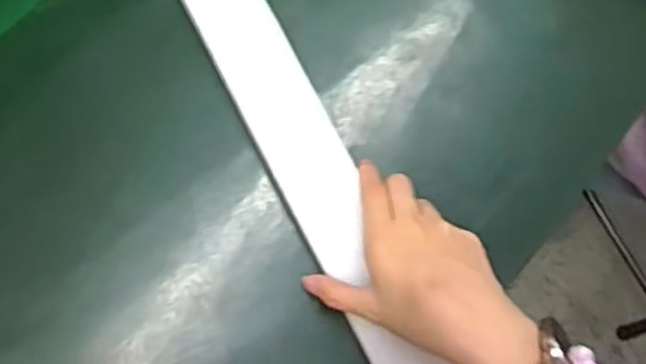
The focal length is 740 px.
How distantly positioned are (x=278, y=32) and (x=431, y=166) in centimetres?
14.7

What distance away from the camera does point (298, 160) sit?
50.4cm

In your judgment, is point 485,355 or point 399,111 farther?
point 399,111

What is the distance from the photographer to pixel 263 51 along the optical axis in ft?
1.726

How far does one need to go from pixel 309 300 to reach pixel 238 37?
19.3 cm

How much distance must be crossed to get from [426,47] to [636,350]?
2.609ft

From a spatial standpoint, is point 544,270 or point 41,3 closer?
point 41,3

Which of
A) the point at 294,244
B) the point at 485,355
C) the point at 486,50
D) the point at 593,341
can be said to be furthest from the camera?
the point at 593,341

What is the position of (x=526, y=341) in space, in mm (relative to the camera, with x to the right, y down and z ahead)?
(108, 84, 408)

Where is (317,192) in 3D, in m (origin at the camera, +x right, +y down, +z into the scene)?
(-0.004, 0.007, 0.498)

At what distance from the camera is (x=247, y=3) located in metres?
0.531

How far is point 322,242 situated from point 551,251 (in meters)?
0.800

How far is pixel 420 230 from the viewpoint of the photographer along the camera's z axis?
455mm

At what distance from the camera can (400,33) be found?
1.875 feet

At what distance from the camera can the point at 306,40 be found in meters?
0.557

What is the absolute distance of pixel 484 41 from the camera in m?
0.564

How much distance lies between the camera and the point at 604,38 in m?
0.567

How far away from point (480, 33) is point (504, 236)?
0.156m

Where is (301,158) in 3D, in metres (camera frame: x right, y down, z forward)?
(-0.015, -0.017, 0.505)

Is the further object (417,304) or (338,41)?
(338,41)

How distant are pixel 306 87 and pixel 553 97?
18.0cm

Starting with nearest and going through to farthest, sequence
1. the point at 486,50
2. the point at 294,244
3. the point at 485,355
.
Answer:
the point at 485,355, the point at 294,244, the point at 486,50

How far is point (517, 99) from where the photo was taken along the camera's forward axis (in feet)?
1.793
